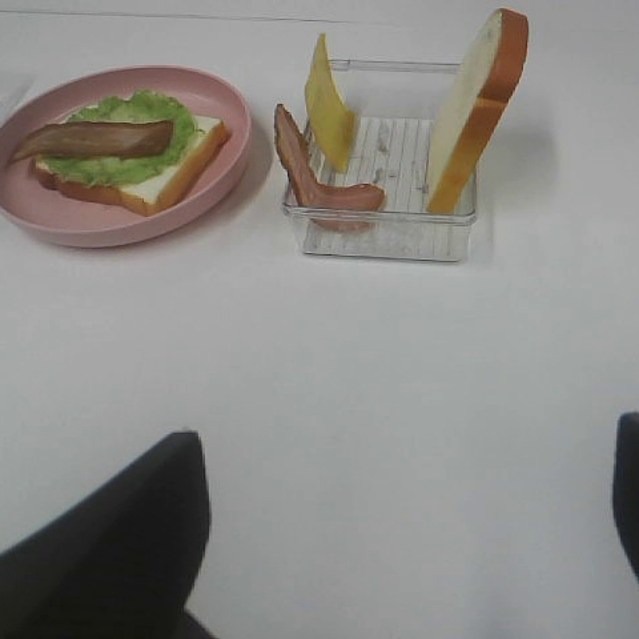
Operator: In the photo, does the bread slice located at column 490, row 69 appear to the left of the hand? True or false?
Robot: False.
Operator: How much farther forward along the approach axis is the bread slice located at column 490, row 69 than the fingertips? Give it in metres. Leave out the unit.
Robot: 0.343
